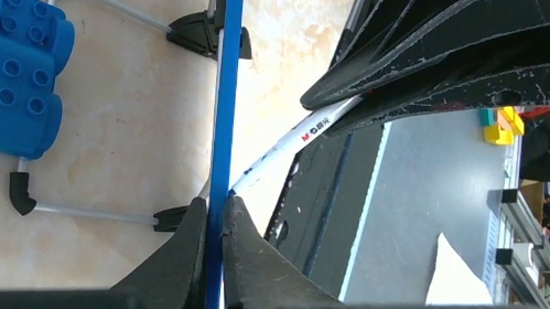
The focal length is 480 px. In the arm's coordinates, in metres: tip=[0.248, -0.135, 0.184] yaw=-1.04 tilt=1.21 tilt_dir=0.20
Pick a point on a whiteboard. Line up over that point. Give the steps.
Whiteboard: at (228, 48)
Where the gripper would land: (24, 228)
Offset right in the picture ≈ 0.002 m
Offset up in the picture ≈ 0.053 m
Picture right, in the arm's axes = (cos(yaw), sin(yaw)) = (cos(-1.04), sin(-1.04)) = (0.506, -0.862)
Picture up, in the arm's axes = (-sin(yaw), cos(yaw)) = (0.862, 0.506)
Move = offset right × picture right + offset up × picture up = 0.002 × (0.506, -0.862) + 0.053 × (0.862, 0.506) = (0.047, 0.025) m
Target = tip + move = (0.248, -0.135) + (0.047, 0.025) = (0.295, -0.110) m
Length of the move = √(0.047² + 0.025²) = 0.053 m
Lined up to begin with (within 0.02 m)? 0.053 ≥ 0.02, so no
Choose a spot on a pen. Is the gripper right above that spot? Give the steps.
Pen: at (294, 148)
Where the gripper would land: (24, 228)
Offset right in the picture ≈ 0.065 m
Offset up in the picture ≈ 0.032 m
Picture right, in the arm's axes = (cos(yaw), sin(yaw)) = (cos(-1.04), sin(-1.04)) = (0.506, -0.862)
Picture up, in the arm's axes = (-sin(yaw), cos(yaw)) = (0.862, 0.506)
Move = offset right × picture right + offset up × picture up = 0.065 × (0.506, -0.862) + 0.032 × (0.862, 0.506) = (0.060, -0.040) m
Target = tip + move = (0.248, -0.135) + (0.060, -0.040) = (0.308, -0.175) m
Length of the move = √(0.060² + (-0.040)²) = 0.072 m
Lined up (within 0.02 m)? 0.072 ≥ 0.02, so no
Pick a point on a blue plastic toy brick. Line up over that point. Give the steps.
Blue plastic toy brick: at (7, 70)
Where the gripper would land: (24, 228)
Offset right in the picture ≈ -0.031 m
Offset up in the picture ≈ 0.077 m
Picture right, in the arm's axes = (cos(yaw), sin(yaw)) = (cos(-1.04), sin(-1.04)) = (0.506, -0.862)
Picture up, in the arm's axes = (-sin(yaw), cos(yaw)) = (0.862, 0.506)
Move = offset right × picture right + offset up × picture up = -0.031 × (0.506, -0.862) + 0.077 × (0.862, 0.506) = (0.051, 0.066) m
Target = tip + move = (0.248, -0.135) + (0.051, 0.066) = (0.299, -0.069) m
Length of the move = √(0.051² + 0.066²) = 0.083 m
Lined up to begin with (within 0.02 m)? 0.083 ≥ 0.02, so no
